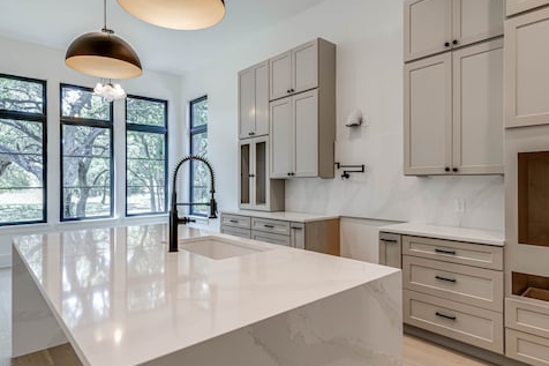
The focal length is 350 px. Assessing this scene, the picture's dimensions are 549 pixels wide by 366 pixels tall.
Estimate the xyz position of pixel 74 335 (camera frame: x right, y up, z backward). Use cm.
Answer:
(-47, -36, -86)

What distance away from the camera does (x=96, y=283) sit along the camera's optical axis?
1.27 meters

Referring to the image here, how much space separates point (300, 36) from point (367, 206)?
2266 mm

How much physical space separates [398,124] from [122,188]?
4.77 m

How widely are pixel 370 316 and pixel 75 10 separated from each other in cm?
477

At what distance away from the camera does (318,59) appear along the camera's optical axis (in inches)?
143

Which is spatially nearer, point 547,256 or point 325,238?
point 547,256

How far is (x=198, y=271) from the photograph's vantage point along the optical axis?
1411 mm

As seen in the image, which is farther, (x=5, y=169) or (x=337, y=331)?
(x=5, y=169)

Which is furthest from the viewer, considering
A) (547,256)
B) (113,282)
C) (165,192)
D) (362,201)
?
(165,192)

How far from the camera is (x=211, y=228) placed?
222 inches

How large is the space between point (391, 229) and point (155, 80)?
17.6ft

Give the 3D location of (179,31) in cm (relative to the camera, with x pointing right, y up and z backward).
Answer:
(-128, 204, -488)

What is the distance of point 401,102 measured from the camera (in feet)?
10.3

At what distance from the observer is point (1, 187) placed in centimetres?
520

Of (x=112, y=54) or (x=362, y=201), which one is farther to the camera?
(x=362, y=201)

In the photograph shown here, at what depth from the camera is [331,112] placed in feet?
12.3

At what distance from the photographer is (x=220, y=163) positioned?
220 inches

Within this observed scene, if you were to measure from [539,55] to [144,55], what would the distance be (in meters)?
5.37

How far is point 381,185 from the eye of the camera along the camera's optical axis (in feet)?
11.0

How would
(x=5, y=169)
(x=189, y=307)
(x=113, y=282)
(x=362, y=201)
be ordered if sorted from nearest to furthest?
(x=189, y=307) < (x=113, y=282) < (x=362, y=201) < (x=5, y=169)

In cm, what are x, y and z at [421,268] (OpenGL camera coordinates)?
(108, -63, -251)

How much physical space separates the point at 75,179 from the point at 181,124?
1.99 meters
